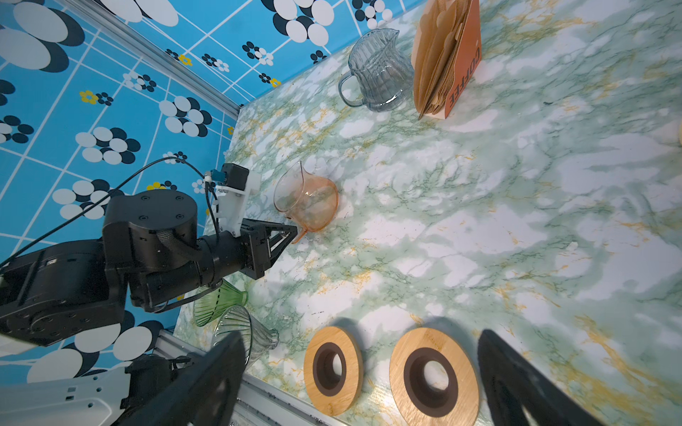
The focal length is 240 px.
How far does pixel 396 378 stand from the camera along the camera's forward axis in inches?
11.04

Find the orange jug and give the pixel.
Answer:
(306,201)

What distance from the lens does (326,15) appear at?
0.59 meters

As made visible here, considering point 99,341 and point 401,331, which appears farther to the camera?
point 99,341

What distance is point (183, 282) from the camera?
0.28m

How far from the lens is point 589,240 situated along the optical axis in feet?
0.80

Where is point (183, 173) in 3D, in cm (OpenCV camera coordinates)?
(-58.5, -10.4, 78.2)

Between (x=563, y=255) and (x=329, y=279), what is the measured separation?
320 mm

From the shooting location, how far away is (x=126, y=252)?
229 mm

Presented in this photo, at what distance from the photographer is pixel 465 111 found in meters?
0.36

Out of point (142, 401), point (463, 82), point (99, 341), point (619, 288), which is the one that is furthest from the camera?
point (99, 341)

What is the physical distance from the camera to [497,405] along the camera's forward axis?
0.264 ft

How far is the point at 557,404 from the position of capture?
61mm

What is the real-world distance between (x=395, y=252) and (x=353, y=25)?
0.56m

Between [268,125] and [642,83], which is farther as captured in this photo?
[268,125]

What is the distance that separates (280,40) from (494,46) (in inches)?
21.89

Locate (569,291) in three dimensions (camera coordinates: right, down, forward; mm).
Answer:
(210, 81, 240)

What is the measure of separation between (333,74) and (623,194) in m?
0.58
